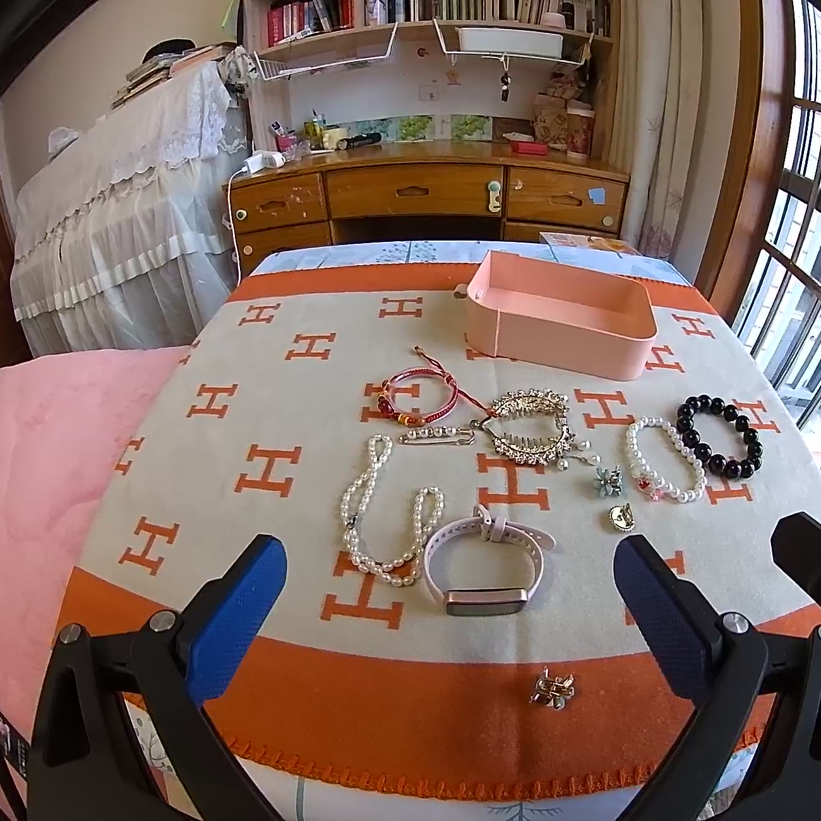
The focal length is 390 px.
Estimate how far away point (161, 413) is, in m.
0.30
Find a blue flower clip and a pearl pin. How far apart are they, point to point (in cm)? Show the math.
Blue flower clip: pixel (607, 480), depth ≈ 24.2 cm
Pearl pin: pixel (437, 436), depth ≈ 28.1 cm
Offset in the image plane ≈ 11.8 cm
Depth offset = 28.1 − 24.2 = 3.9 cm
Distance = √(offset in the image plane² + depth offset²) = √(11.8² + 3.9²) = 12.4 cm
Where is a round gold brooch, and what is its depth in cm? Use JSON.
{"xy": [621, 518], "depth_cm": 23.0}
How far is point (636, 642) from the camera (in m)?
0.18
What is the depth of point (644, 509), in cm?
23.6
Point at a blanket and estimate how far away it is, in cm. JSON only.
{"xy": [298, 405], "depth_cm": 30.8}
